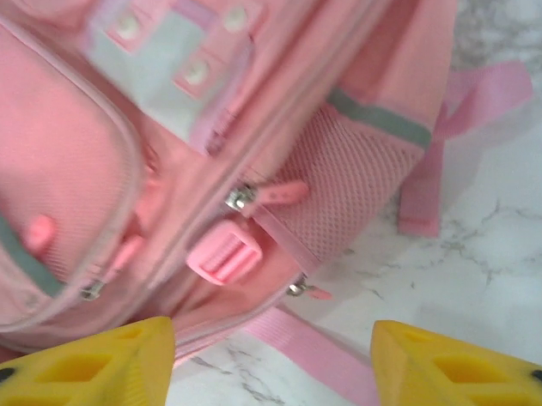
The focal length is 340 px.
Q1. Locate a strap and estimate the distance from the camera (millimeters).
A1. (326, 358), 218 mm

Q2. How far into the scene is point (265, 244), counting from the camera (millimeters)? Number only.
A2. 185

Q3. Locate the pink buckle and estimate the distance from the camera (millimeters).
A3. (223, 255), 175 mm

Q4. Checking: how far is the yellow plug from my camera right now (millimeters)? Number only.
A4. Not in view

